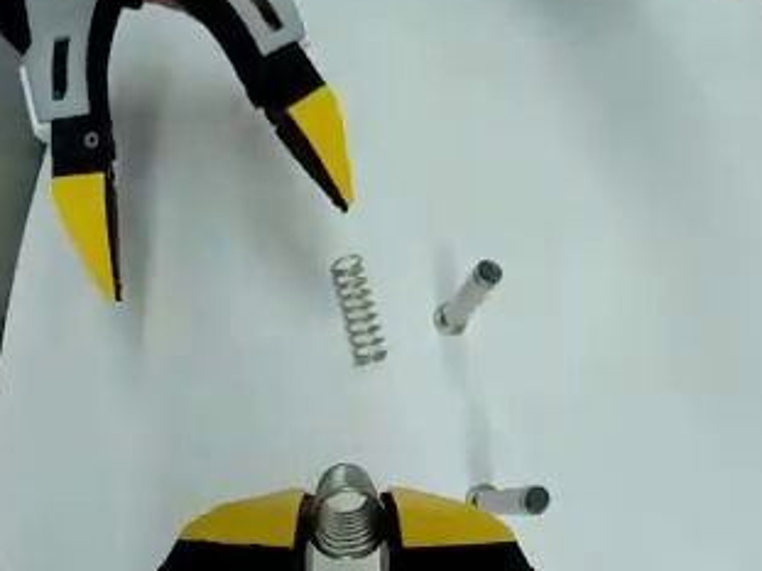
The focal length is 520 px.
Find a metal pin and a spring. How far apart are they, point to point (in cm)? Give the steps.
Metal pin: at (452, 314), depth ~ 23.6 cm
Spring: at (361, 314), depth ~ 24.5 cm
Offset across the image ~ 4.2 cm
Depth offset = 24.5 - 23.6 = 0.9 cm
Straight-line distance = sqrt(offset across the image**2 + depth offset**2) = sqrt(4.2**2 + 0.9**2) = 4.3 cm
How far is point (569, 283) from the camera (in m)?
0.266
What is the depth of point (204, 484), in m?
0.210
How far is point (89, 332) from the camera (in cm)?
23.6
